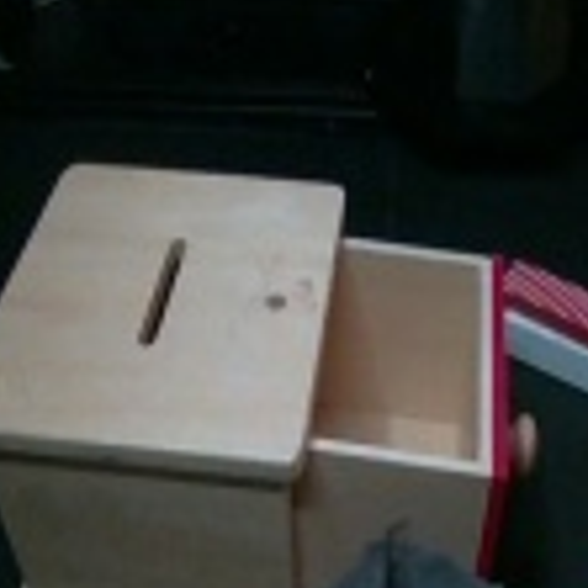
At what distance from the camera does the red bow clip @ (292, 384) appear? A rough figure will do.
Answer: red bow clip not visible
From this vantage point, how far off is point (331, 405)? A rough figure will do.
Answer: 47 cm
